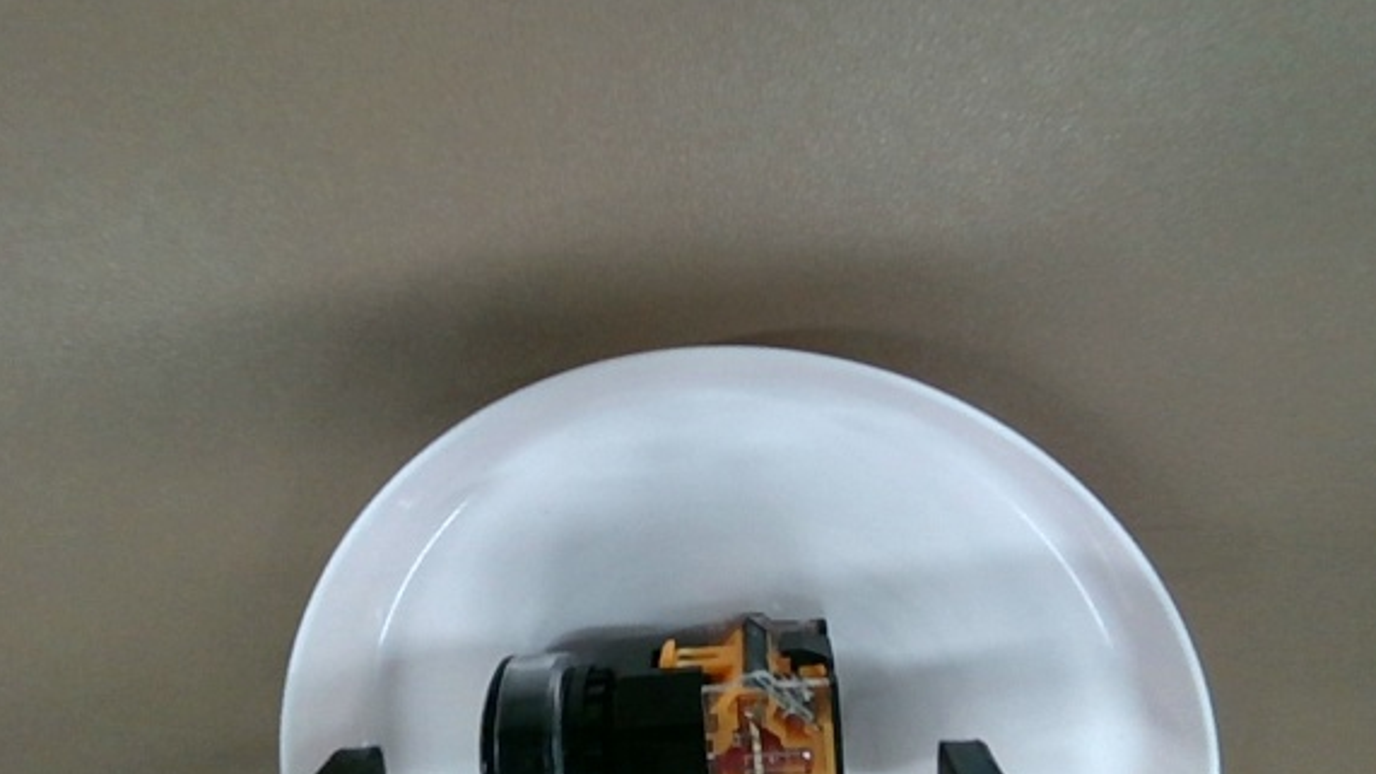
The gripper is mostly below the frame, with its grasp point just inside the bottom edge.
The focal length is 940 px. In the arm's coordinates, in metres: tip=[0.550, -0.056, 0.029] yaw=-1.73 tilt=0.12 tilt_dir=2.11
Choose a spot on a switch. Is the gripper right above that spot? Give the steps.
Switch: at (671, 753)
Spot straight below the gripper: (667, 741)
Offset right in the image ~ 0.000 m
Offset up in the image ~ -0.002 m
Image right, in the arm's axes = (cos(yaw), sin(yaw)) = (cos(-1.73), sin(-1.73)) = (-0.159, -0.987)
Image up, in the arm's axes = (-sin(yaw), cos(yaw)) = (0.987, -0.159)
Move = offset right * image right + offset up * image up = 0.000 * (-0.159, -0.987) + (-0.002) * (0.987, -0.159) = (-0.002, 0.000) m
Goal = tip + move = (0.550, -0.056) + (-0.002, 0.000) = (0.548, -0.056) m
Distance to move = sqrt((-0.002)**2 + 0.000**2) = 0.002 m
Lined up (within 0.02 m)? 0.002 < 0.02, so yes
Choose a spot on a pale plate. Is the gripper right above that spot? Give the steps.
Pale plate: at (743, 464)
Spot straight below the gripper: (667, 741)
Offset right in the image ~ 0.013 m
Offset up in the image ~ 0.047 m
Image right, in the arm's axes = (cos(yaw), sin(yaw)) = (cos(-1.73), sin(-1.73)) = (-0.159, -0.987)
Image up, in the arm's axes = (-sin(yaw), cos(yaw)) = (0.987, -0.159)
Move = offset right * image right + offset up * image up = 0.013 * (-0.159, -0.987) + 0.047 * (0.987, -0.159) = (0.044, -0.020) m
Goal = tip + move = (0.550, -0.056) + (0.044, -0.020) = (0.594, -0.076) m
Distance to move = sqrt(0.044**2 + (-0.020)**2) = 0.048 m
Lined up (within 0.02 m)? 0.048 >= 0.02, so no
